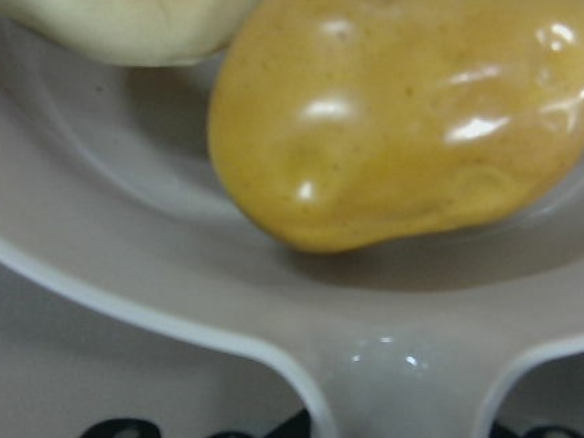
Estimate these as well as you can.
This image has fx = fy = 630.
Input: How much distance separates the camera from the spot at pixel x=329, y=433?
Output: Roughly 3.8 inches.
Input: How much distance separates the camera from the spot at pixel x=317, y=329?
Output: Roughly 4.5 inches.
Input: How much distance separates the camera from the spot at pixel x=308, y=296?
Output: Roughly 5.8 inches.
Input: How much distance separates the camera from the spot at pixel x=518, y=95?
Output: Roughly 4.3 inches.
